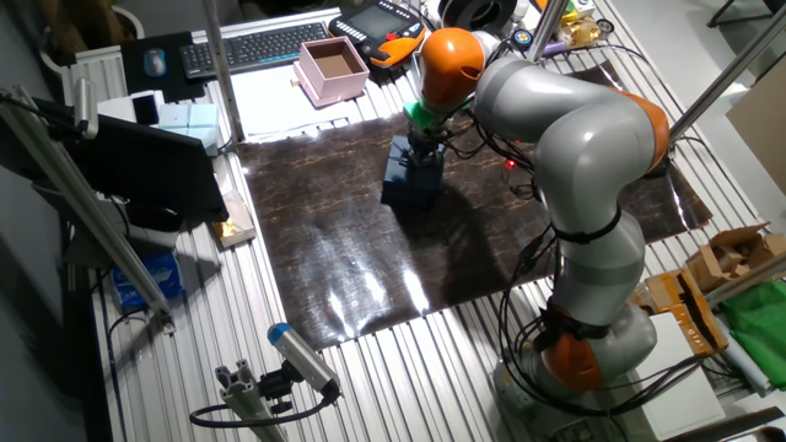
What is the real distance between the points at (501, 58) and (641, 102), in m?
0.257
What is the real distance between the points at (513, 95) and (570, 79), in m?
0.094
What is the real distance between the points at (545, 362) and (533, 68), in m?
0.506
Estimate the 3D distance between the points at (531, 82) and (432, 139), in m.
0.415
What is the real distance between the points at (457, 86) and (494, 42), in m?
0.119
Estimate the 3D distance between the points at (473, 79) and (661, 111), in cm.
37.1
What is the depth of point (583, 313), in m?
0.915
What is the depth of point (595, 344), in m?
0.924
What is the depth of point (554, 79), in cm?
91.0
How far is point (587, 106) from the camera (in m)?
0.847
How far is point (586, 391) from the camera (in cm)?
96.1
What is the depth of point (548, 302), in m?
0.983
